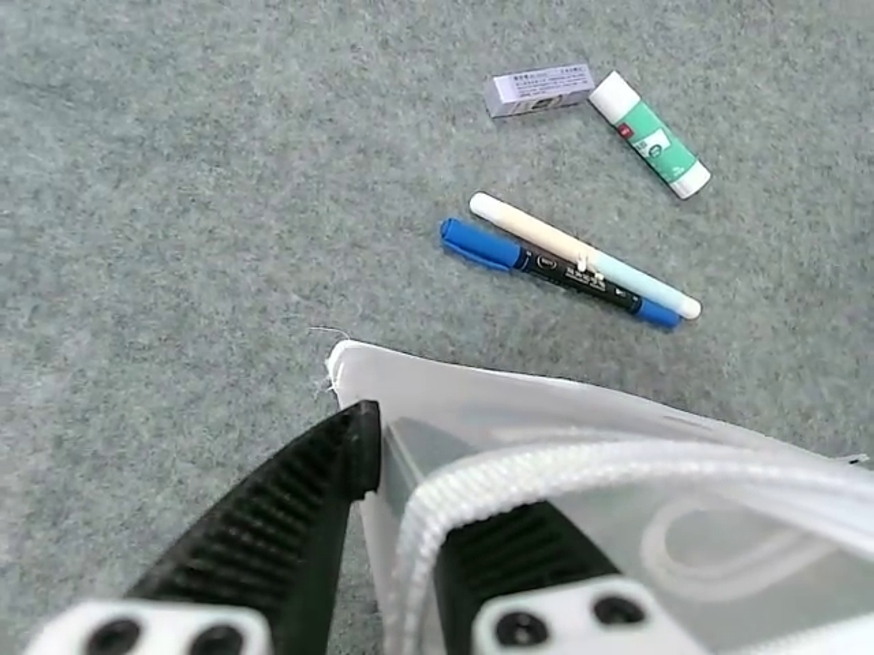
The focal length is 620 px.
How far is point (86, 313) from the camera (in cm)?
24.2
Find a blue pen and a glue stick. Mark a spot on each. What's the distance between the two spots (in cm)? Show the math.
Blue pen: at (486, 249), depth ≈ 28.6 cm
Glue stick: at (615, 98), depth ≈ 31.1 cm
Gap across the image ≈ 10.2 cm
Depth gap = 31.1 − 28.6 = 2.5 cm
Total distance = √(gap across the image² + depth gap²) = √(10.2² + 2.5²) = 10.5 cm
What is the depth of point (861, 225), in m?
0.36
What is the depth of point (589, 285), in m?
0.30
